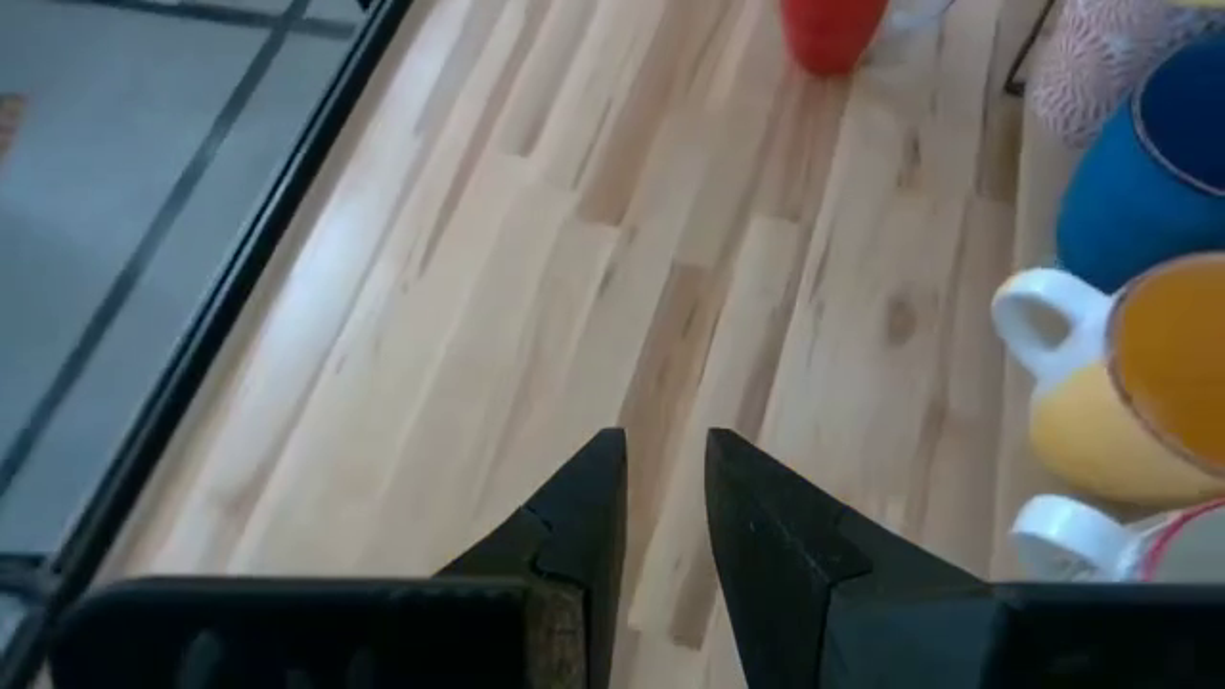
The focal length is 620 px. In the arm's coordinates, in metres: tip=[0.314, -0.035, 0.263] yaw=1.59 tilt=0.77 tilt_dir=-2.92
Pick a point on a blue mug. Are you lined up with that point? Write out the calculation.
Blue mug: pixel (1141, 213)
Going straight down, the gripper lands at: (729, 566)
Error right in the image ≈ 0.186 m
Error up in the image ≈ 0.128 m
Image right, in the arm's axes = (cos(yaw), sin(yaw)) = (cos(1.59), sin(1.59)) = (-0.019, 1.000)
Image up, in the arm's axes = (-sin(yaw), cos(yaw)) = (-1.000, -0.019)
Move = error right * image right + error up * image up = 0.186 * (-0.019, 1.000) + 0.128 * (-1.000, -0.019) = (-0.132, 0.184) m
New position = tip + move = (0.314, -0.035) + (-0.132, 0.184) = (0.182, 0.149) m
Distance to move = sqrt((-0.132)^2 + 0.184^2) = 0.226 m
Lined up (within 0.02 m)? 0.226 >= 0.02, so no
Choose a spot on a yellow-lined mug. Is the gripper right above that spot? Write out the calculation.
Yellow-lined mug: pixel (1130, 391)
Going straight down, the gripper lands at: (729, 566)
Error right in the image ≈ 0.149 m
Error up in the image ≈ 0.046 m
Image right, in the arm's axes = (cos(yaw), sin(yaw)) = (cos(1.59), sin(1.59)) = (-0.019, 1.000)
Image up, in the arm's axes = (-sin(yaw), cos(yaw)) = (-1.000, -0.019)
Move = error right * image right + error up * image up = 0.149 * (-0.019, 1.000) + 0.046 * (-1.000, -0.019) = (-0.049, 0.148) m
New position = tip + move = (0.314, -0.035) + (-0.049, 0.148) = (0.265, 0.113) m
Distance to move = sqrt((-0.049)^2 + 0.148^2) = 0.156 m
Lined up (within 0.02 m)? 0.156 >= 0.02, so no
